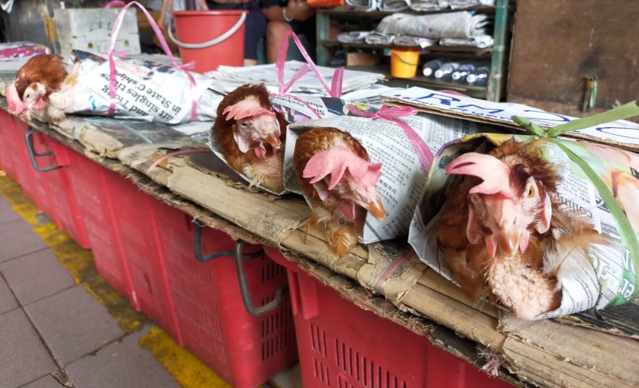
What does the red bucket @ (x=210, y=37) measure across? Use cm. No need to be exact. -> approximately 22 centimeters
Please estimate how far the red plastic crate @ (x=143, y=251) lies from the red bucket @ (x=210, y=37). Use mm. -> approximately 726 millimeters
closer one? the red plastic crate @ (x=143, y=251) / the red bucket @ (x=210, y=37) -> the red plastic crate
